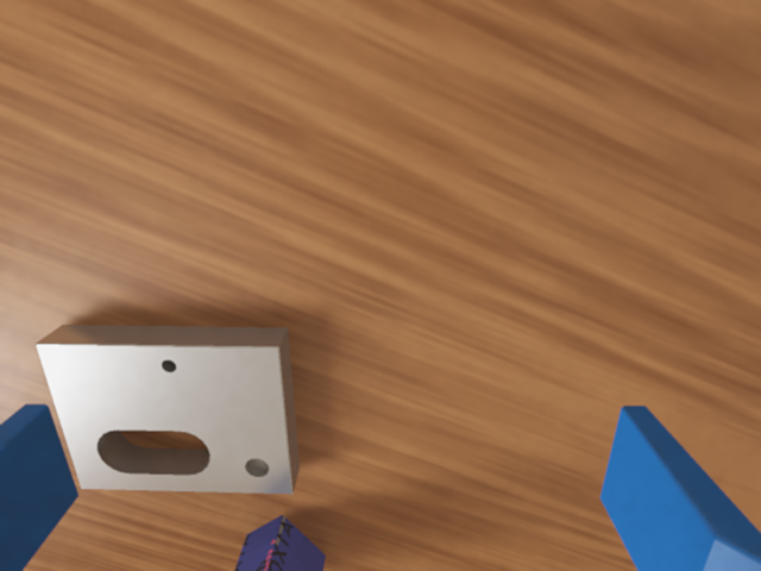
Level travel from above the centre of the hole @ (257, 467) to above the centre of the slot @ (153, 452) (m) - 0.044 m
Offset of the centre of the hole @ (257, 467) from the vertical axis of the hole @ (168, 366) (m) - 0.057 m
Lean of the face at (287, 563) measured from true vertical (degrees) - 0 degrees
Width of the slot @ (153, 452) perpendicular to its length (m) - 0.023 m
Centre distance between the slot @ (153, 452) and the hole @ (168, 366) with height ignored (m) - 0.045 m
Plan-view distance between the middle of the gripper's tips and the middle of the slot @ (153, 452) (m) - 0.116 m
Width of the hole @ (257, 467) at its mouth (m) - 0.010 m
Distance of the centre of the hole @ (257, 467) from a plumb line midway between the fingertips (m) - 0.093 m
